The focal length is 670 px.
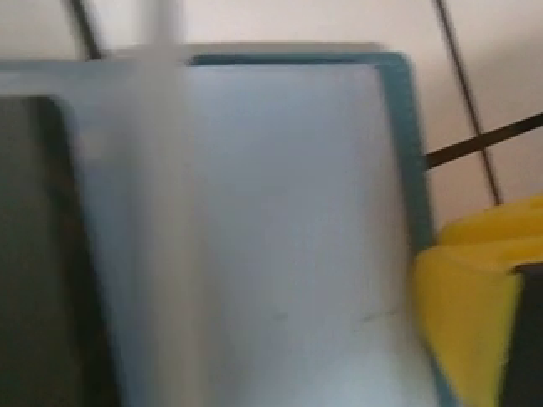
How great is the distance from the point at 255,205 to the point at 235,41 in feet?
0.13

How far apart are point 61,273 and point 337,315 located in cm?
5.3

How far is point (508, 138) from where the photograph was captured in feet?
0.62

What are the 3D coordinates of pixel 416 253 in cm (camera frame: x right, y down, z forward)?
(3.3, 1.2, 14.9)

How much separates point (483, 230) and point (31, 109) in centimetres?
10.1

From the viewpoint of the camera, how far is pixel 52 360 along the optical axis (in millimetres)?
105

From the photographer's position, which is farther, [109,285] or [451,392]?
[451,392]

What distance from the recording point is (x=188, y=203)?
11.9 centimetres

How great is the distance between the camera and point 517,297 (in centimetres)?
11.6

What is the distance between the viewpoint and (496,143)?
0.19m

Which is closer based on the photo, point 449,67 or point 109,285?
point 109,285

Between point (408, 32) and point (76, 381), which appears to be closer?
point (76, 381)

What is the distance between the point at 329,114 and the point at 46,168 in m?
0.06

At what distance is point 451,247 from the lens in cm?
14.6

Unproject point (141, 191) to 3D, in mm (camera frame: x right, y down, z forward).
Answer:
(-21, -2, 115)

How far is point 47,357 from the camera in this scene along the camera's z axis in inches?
4.11

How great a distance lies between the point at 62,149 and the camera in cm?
11.0

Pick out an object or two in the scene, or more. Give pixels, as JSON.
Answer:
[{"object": "upright clear sleeve", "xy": [170, 242]}]
